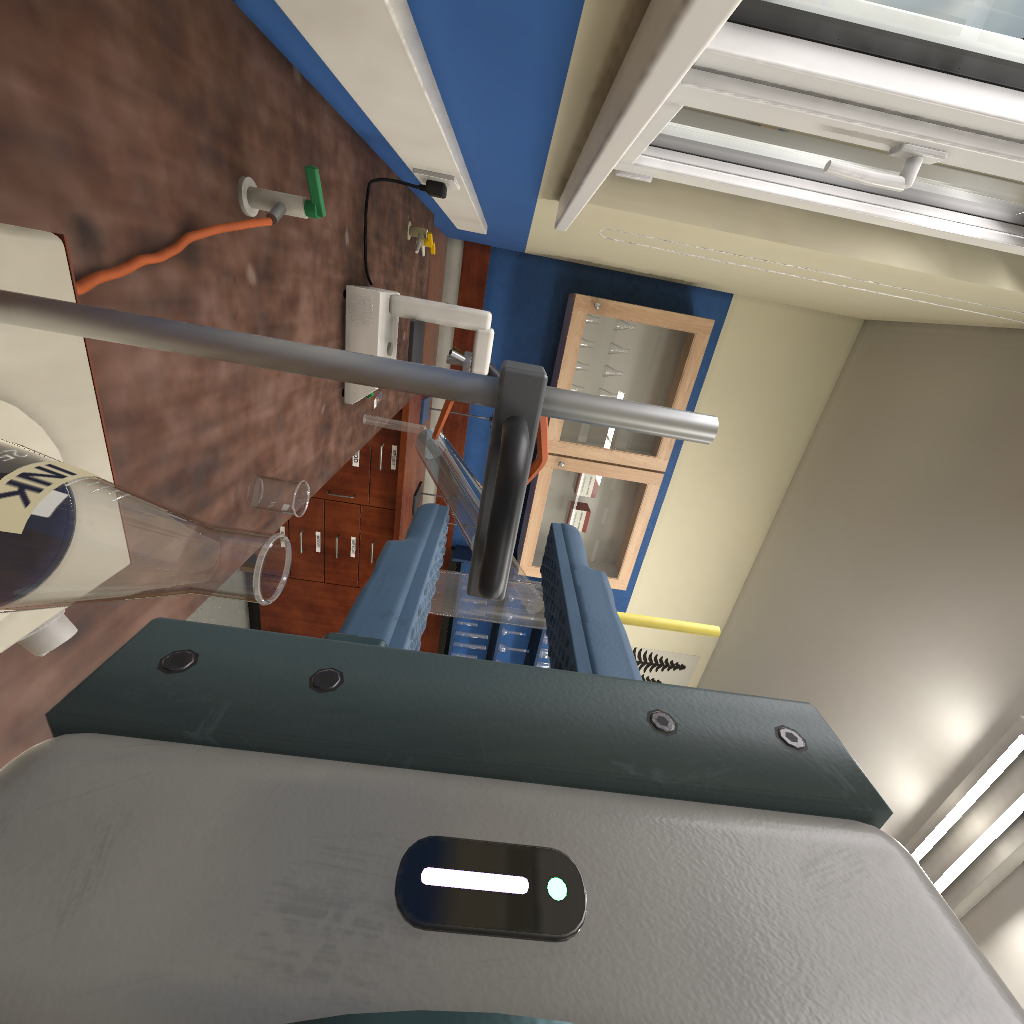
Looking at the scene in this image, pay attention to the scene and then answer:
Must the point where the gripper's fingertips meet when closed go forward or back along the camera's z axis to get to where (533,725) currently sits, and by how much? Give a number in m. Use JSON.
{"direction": "back", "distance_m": 0.098}

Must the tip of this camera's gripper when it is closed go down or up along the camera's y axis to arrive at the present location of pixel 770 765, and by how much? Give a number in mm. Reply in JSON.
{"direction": "down", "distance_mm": 27}

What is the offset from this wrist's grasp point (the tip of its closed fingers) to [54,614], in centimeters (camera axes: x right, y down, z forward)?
(-27.3, 5.3, 11.5)

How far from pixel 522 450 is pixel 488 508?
0.047m

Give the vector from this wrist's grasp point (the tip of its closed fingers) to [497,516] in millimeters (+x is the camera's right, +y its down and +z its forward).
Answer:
(1, -8, -7)

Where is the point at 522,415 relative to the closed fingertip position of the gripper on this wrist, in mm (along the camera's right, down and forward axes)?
(10, -47, 13)

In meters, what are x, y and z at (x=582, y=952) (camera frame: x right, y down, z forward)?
(0.007, 0.041, 0.042)

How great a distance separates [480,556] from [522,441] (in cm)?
6.8

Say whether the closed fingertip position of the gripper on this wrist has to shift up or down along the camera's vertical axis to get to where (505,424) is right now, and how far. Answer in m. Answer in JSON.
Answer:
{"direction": "up", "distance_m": 0.042}

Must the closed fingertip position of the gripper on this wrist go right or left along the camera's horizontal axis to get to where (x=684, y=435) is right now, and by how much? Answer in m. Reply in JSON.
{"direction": "right", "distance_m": 0.076}

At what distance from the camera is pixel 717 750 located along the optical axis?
0.067 metres

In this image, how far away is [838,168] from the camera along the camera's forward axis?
0.658 meters

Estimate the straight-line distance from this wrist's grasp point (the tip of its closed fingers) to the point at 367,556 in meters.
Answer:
2.378

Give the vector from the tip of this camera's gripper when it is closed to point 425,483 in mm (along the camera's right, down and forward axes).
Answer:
(-546, -191, 2760)

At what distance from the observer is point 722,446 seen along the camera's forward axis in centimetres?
282.6

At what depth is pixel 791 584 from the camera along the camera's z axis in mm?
2767

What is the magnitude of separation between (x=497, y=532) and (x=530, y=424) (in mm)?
47

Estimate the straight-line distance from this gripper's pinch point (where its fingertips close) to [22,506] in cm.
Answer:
19.8

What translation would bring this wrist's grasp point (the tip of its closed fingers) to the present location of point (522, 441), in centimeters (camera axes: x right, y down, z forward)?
(0.9, -3.3, -0.9)

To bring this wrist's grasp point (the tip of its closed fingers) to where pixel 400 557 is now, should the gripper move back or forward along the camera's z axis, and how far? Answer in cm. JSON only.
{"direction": "back", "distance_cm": 4.2}
